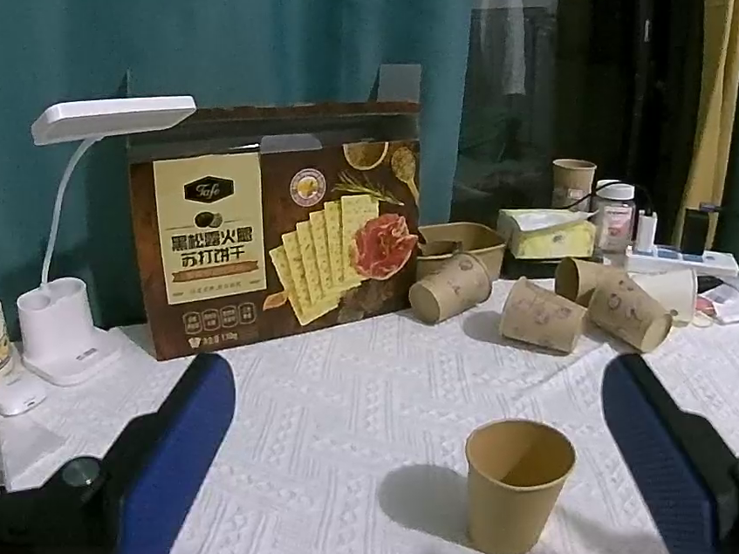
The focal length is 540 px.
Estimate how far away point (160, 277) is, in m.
0.50
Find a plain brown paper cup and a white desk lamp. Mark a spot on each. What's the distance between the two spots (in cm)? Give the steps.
Plain brown paper cup: at (536, 313), depth ~ 56.3 cm
White desk lamp: at (65, 349), depth ~ 46.3 cm
Difference in the image plane ~ 49.7 cm
Depth difference = 56.3 - 46.3 = 10.0 cm
Total distance = sqrt(difference in the image plane**2 + depth difference**2) = sqrt(49.7**2 + 10.0**2) = 50.7 cm
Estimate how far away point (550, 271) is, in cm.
76.7
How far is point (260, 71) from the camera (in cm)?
62.4
